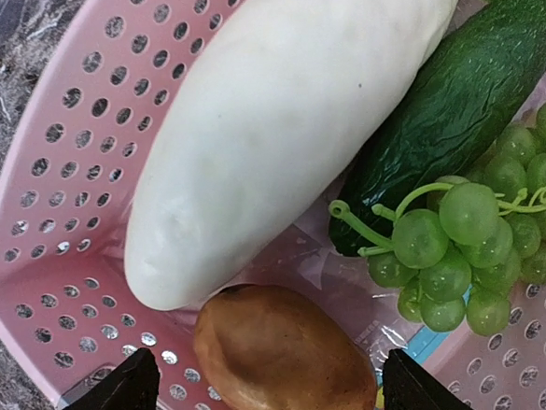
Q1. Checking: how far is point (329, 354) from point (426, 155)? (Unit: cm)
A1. 7.9 centimetres.

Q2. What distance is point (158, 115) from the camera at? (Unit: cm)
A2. 13.9 centimetres.

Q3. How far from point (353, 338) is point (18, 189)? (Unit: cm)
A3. 16.3 centimetres.

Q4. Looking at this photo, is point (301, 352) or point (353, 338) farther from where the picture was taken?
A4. Point (353, 338).

